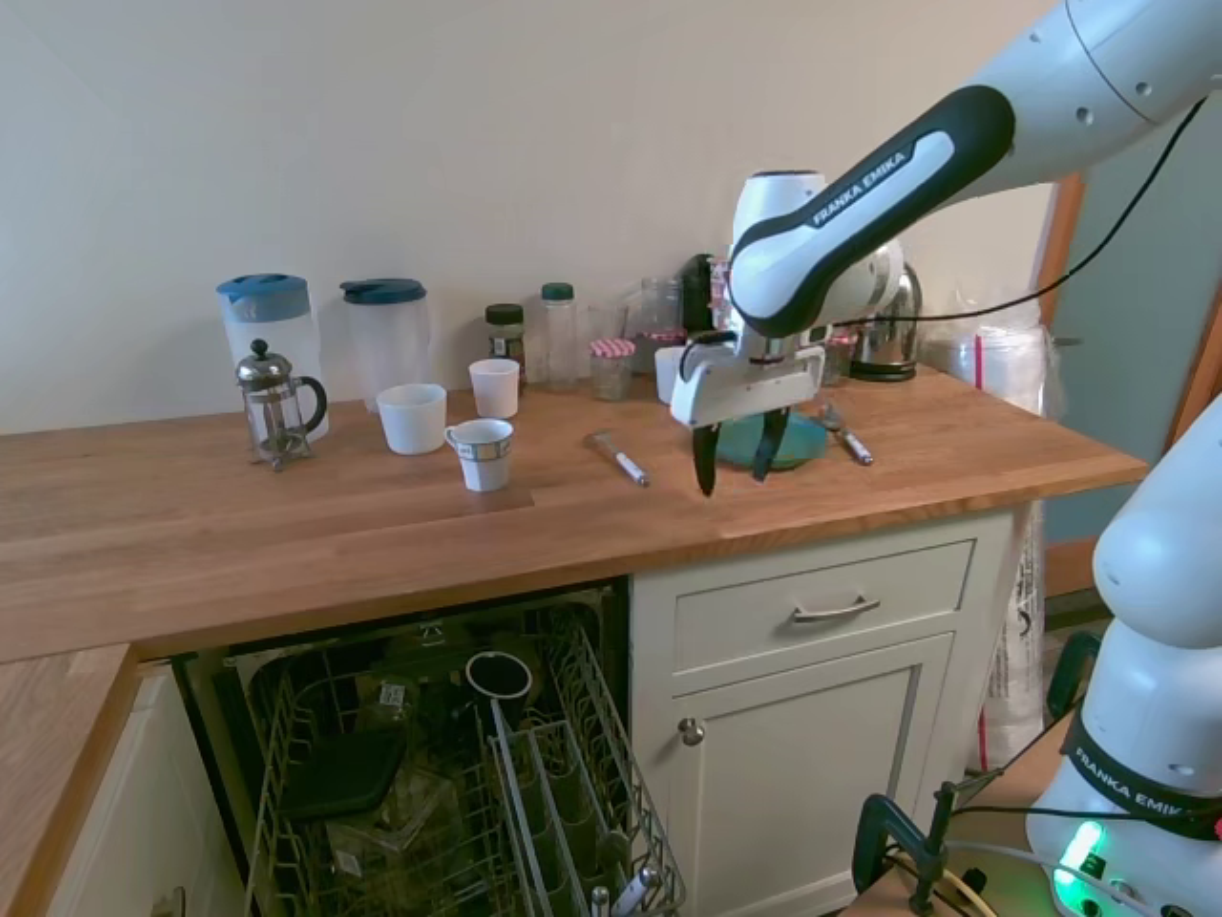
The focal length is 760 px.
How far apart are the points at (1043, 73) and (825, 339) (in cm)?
36.0
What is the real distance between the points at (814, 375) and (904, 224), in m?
0.32
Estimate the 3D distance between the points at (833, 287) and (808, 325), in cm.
3.9
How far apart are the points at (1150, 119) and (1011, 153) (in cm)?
8.7
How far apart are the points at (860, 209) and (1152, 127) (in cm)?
18.9
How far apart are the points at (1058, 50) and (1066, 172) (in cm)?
8.6
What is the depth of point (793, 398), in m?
0.87
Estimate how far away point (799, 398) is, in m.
0.88
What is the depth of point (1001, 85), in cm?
51.7
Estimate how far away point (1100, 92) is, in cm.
49.0
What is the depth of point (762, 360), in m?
0.80
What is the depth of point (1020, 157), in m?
0.52
